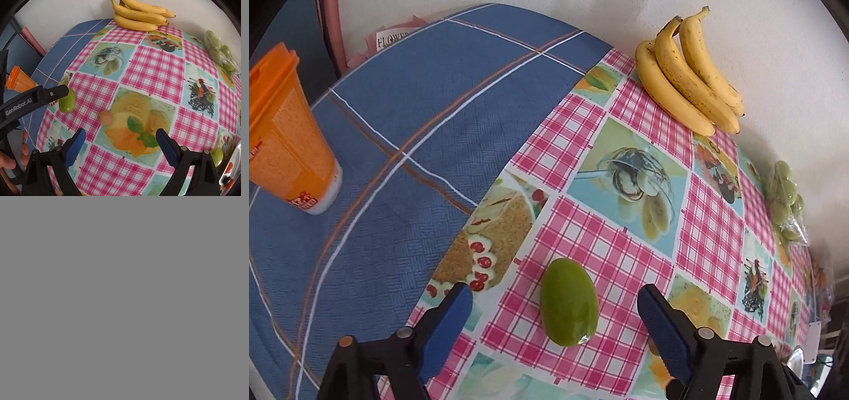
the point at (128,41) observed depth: 22 centimetres.
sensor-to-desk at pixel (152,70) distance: 18 centimetres.
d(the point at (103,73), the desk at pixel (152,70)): 11 centimetres.
